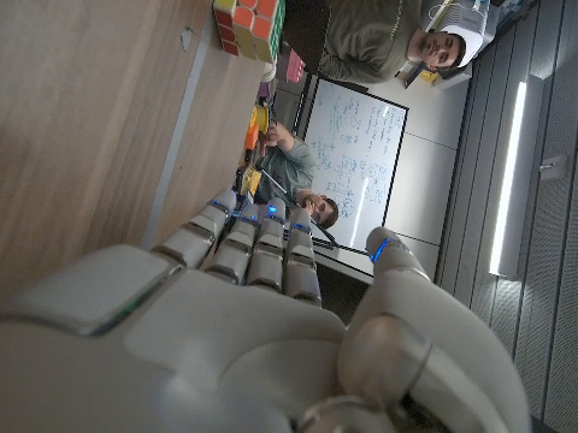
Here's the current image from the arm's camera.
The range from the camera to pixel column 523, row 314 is 1.41 m.
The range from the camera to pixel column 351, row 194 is 2.07 m.
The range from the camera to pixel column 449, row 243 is 2.23 m.
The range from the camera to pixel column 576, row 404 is 1.06 m.
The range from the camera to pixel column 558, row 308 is 1.24 m.
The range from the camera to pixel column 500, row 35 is 2.29 m.
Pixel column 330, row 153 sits 2.12 m from the camera.
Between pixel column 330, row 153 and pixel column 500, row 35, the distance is 1.95 m.
